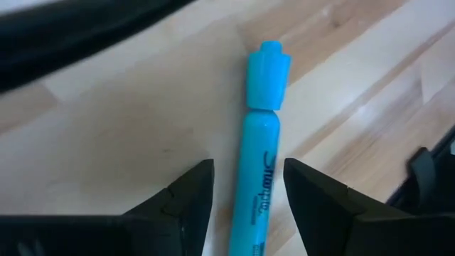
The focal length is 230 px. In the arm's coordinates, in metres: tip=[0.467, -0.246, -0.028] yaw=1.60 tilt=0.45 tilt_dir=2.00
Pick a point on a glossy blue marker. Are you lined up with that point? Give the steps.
Glossy blue marker: at (259, 156)
Spot straight below the gripper: (250, 170)
Error right in the picture: about -0.004 m
Error up in the picture: about 0.011 m
Picture right, in the arm's axes = (cos(yaw), sin(yaw)) = (cos(1.60), sin(1.60)) = (-0.029, 1.000)
Picture up, in the arm's axes = (-sin(yaw), cos(yaw)) = (-1.000, -0.029)
Move = error right * picture right + error up * picture up = -0.004 * (-0.029, 1.000) + 0.011 * (-1.000, -0.029) = (-0.011, -0.004) m
Target = tip + move = (0.467, -0.246) + (-0.011, -0.004) = (0.456, -0.250) m
Length of the move = sqrt((-0.011)^2 + (-0.004)^2) = 0.012 m
Lined up (within 0.02 m)? 0.012 < 0.02, so yes
